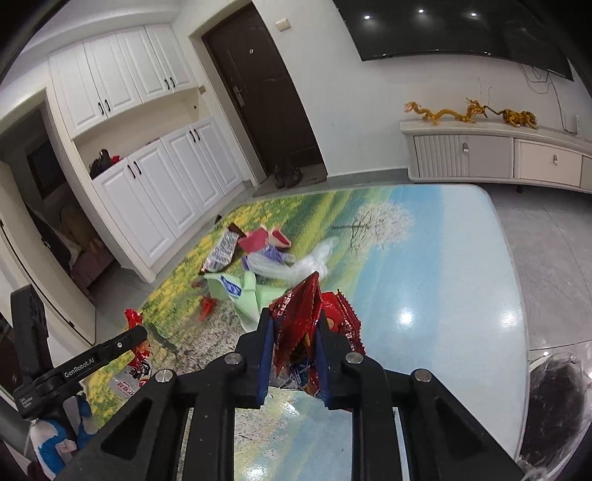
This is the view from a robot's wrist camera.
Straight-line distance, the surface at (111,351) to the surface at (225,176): 231.2cm.
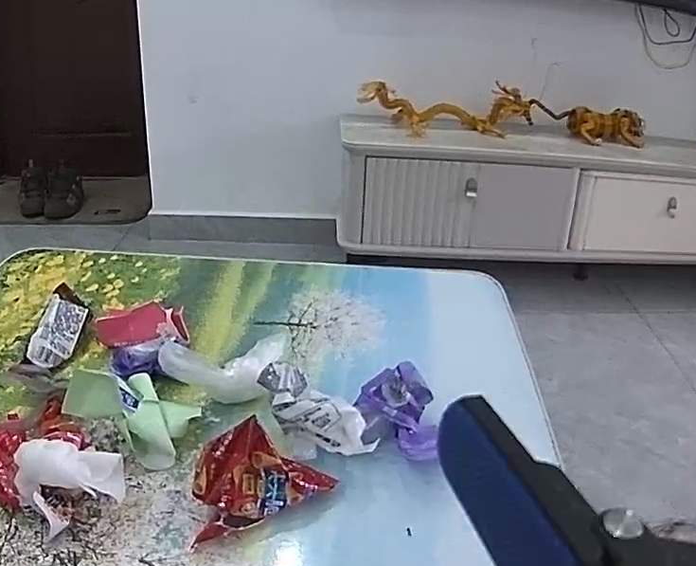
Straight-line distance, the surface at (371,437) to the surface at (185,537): 14.4cm.
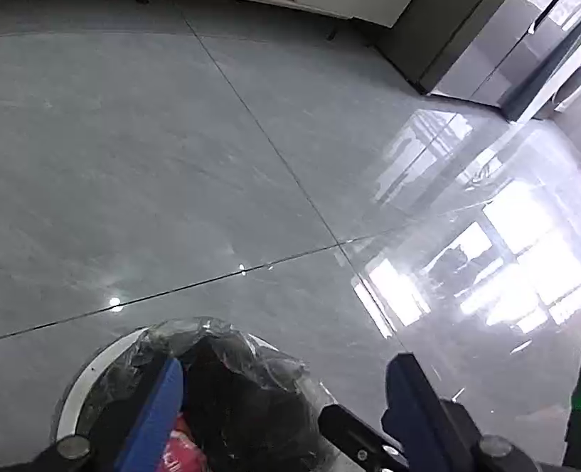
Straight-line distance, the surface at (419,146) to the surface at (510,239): 46.2cm.
